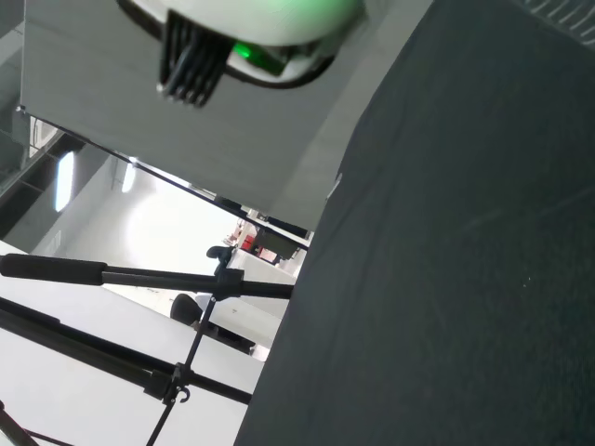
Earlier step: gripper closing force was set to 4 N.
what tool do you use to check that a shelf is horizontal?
A spirit level

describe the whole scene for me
The view is tilted, with a dark flat surface filling the right side and part of a white gripper-like device at the top. On the left are black stand poles in front of a white surface, and a bright room with ceiling lights shows behind them. No object is being held as far as I can see.

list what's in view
A dark tabletop or cloth surface, black stands with poles and clamps, a grey panel, ceiling lights, and part of a white device with black finger-like prongs.

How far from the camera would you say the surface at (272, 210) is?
Roughly 2.25 metres.

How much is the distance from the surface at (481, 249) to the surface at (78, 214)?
Roughly 7.74 metres.

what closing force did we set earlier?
4 N

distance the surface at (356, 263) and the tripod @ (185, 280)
Roughly 0.35 metres.

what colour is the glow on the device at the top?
The glow is green.

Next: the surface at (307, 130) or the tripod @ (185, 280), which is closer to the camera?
The tripod @ (185, 280).

